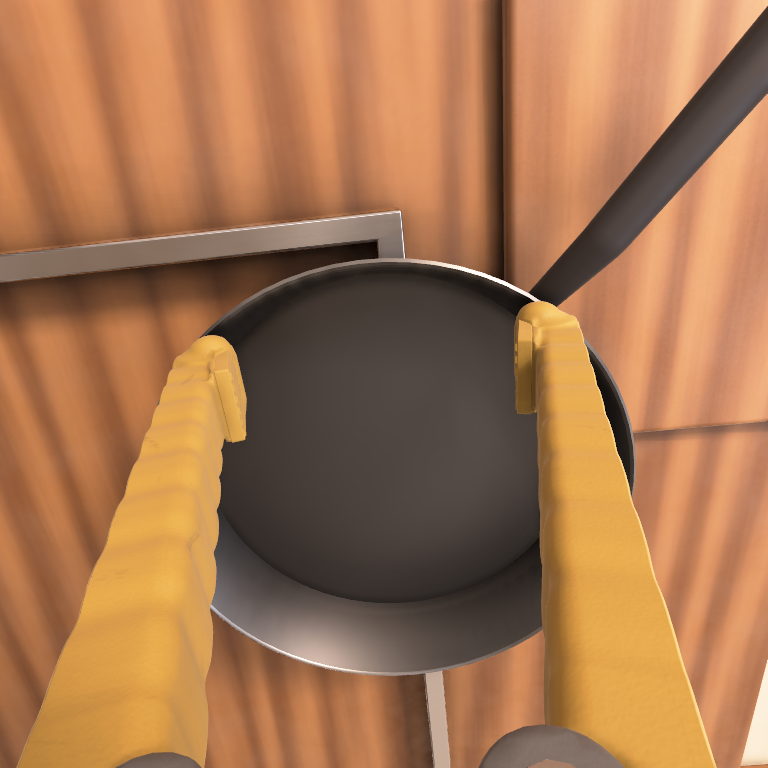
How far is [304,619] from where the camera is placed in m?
0.325

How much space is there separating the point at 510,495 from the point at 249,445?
0.168 m

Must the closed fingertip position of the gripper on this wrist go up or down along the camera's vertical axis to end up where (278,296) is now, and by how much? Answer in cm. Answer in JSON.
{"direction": "up", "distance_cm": 3.2}

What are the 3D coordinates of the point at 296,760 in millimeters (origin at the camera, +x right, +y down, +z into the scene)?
(-83, 359, 467)

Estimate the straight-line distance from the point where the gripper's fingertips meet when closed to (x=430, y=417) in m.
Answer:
0.076

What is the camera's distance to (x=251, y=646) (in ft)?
1.352

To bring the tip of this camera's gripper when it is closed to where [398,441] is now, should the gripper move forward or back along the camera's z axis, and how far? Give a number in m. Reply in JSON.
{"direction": "forward", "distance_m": 0.067}

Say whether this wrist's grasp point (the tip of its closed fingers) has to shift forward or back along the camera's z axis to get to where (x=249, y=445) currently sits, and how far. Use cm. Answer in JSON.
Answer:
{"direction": "forward", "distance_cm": 6.8}

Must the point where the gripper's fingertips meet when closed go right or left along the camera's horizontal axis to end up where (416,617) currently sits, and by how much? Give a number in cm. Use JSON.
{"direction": "right", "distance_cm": 2.6}

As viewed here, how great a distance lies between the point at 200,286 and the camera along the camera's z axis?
0.984 ft

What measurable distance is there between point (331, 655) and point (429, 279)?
24.3cm

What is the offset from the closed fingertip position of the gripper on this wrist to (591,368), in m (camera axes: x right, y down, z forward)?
(0.072, 0.006, -0.073)

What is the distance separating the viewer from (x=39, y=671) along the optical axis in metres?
0.422

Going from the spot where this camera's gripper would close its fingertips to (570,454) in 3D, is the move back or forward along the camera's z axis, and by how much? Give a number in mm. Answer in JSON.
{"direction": "back", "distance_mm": 117}

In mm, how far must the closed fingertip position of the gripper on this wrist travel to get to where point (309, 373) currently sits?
65

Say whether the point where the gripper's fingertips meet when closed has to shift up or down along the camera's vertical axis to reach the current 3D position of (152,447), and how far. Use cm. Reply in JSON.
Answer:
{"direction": "down", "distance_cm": 3.0}

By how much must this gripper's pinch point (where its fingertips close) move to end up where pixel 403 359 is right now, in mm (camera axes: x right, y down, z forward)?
(15, -3, 48)

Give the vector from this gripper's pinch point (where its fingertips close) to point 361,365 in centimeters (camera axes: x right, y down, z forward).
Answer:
(-0.9, 0.1, 4.9)

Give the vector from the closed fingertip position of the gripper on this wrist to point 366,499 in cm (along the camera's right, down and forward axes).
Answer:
(-0.8, 8.6, 8.3)
